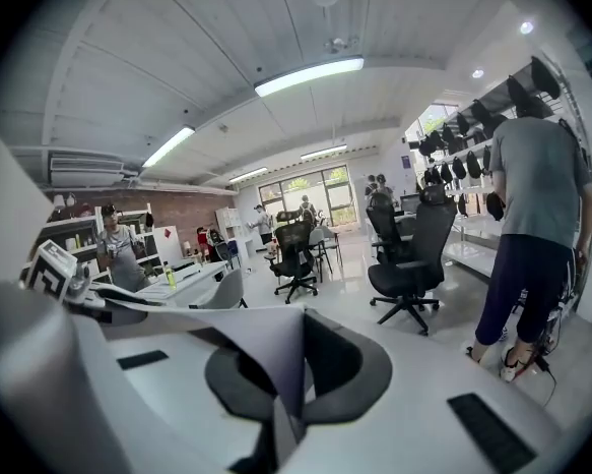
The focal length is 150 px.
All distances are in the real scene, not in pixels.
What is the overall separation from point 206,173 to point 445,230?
16.245 feet

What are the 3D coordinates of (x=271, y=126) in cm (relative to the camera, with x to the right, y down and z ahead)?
(-48.3, -206.4, 249.7)

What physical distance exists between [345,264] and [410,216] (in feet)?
4.61

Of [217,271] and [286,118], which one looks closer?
[217,271]

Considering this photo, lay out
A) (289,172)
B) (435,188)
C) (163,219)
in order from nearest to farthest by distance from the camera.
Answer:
(435,188), (163,219), (289,172)

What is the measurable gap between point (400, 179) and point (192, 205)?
255.59 inches

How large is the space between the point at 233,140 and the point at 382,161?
429.4 cm

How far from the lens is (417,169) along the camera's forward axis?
13.408ft

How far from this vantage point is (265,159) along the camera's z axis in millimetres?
3813

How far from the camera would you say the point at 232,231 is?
5.17 meters

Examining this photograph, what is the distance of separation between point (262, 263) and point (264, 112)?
3.38 metres

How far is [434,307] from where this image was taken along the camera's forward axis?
1.03 m

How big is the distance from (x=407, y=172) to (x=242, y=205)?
5.64m

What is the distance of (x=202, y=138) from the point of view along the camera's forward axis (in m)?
2.28

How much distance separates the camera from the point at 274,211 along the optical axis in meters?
4.81

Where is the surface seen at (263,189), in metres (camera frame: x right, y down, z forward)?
(-1.067, -1.535, 4.824)

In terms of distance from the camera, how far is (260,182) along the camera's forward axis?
480.4 centimetres

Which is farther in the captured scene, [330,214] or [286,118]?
[330,214]

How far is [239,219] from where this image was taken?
5.33 meters

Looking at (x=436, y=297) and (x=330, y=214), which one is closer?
(x=436, y=297)

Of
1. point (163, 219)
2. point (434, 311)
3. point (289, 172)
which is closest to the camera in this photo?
point (434, 311)

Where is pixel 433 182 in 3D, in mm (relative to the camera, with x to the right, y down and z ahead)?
(1871, -751, 1573)

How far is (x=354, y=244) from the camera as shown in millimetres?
3817
